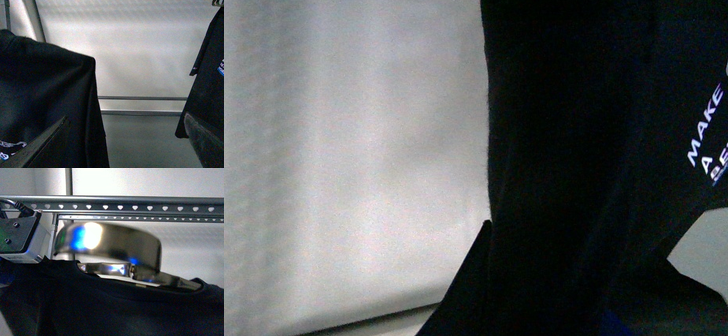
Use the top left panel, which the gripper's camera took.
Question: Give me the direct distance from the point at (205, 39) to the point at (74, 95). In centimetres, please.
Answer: 66.5 centimetres or so.

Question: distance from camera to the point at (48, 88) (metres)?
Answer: I'd say 0.172 metres.

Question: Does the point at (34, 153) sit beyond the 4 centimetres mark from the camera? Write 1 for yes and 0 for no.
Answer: 1

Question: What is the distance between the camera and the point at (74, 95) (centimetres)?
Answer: Maybe 17.7 centimetres.

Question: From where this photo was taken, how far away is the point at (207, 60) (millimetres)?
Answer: Depth: 640 millimetres.

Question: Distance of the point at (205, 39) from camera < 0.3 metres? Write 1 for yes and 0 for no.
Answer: 0

